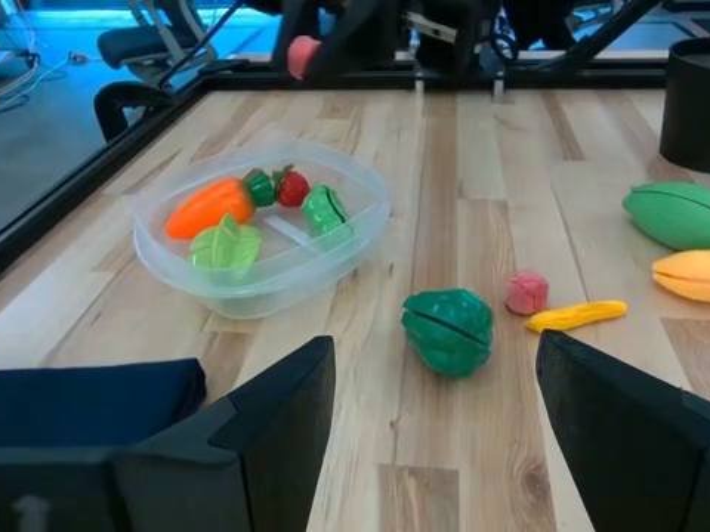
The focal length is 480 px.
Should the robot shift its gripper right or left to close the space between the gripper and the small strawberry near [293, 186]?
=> left
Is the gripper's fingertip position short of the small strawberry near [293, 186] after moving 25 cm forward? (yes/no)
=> yes
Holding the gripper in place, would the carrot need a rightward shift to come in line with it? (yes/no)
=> yes
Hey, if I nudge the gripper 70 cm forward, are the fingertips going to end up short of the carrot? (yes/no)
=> no
